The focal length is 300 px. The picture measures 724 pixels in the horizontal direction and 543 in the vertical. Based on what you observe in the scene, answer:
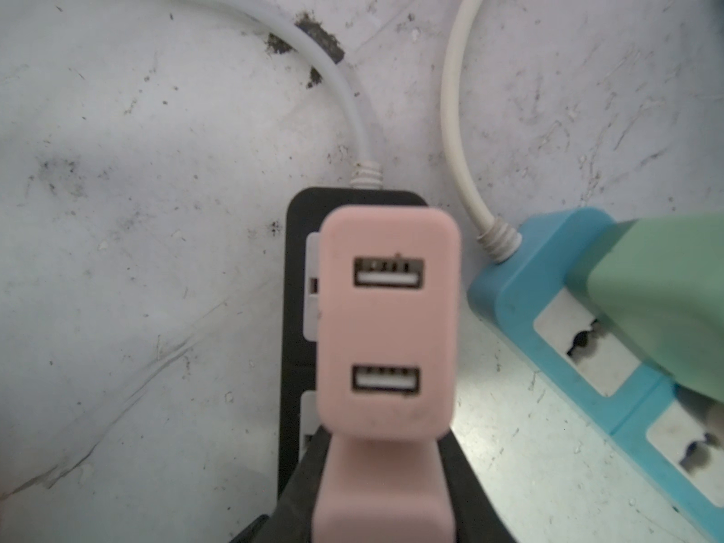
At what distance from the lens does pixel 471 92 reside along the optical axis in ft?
0.404

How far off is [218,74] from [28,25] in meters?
0.088

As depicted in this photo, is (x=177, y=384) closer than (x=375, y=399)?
No

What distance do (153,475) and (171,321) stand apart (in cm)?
6.7

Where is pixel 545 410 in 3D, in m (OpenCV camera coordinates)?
(0.079, 0.055, 0.128)

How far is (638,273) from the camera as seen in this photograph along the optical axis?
0.066 m

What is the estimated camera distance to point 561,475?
12.8 centimetres

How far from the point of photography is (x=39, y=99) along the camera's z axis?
0.141 meters

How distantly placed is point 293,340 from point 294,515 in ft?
0.161

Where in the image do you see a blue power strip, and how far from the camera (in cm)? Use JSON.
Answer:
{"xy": [538, 282], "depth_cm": 9.6}

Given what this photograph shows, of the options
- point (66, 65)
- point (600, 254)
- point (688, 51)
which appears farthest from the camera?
point (66, 65)

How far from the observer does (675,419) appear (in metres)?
0.094

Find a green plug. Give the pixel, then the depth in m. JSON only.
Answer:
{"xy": [703, 301], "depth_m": 0.051}

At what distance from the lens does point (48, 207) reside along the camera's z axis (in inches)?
5.67

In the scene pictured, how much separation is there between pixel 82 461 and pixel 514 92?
245 mm

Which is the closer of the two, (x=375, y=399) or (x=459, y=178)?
(x=375, y=399)

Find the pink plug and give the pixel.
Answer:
(374, 498)

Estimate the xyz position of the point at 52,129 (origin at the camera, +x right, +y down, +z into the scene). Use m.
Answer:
(-0.136, -0.059, 0.142)

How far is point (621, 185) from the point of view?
11.9 centimetres

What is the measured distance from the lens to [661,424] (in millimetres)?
94
